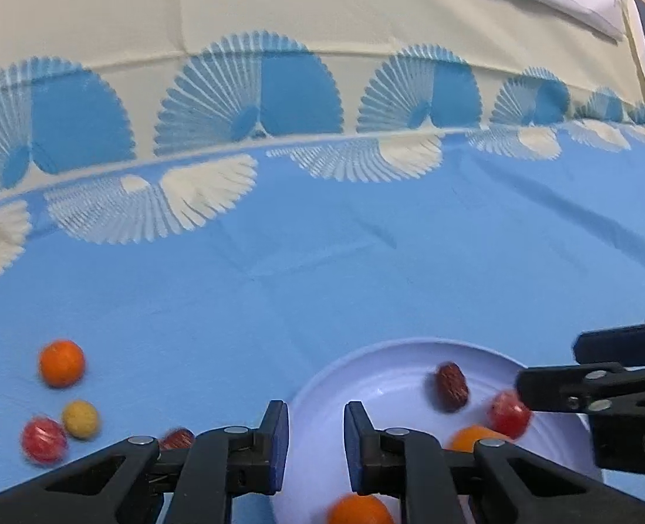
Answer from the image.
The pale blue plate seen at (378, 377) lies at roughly 283 millimeters from the camera.
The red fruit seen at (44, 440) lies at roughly 214 millimeters from the camera.
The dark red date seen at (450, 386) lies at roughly 267 millimeters from the camera.
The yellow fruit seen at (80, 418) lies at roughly 236 millimeters from the camera.
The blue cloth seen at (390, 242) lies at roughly 437 millimeters from the camera.
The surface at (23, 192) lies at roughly 442 millimeters from the camera.
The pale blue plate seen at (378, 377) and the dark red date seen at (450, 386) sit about 49 millimeters from each other.
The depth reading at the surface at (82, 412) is 239 millimeters.
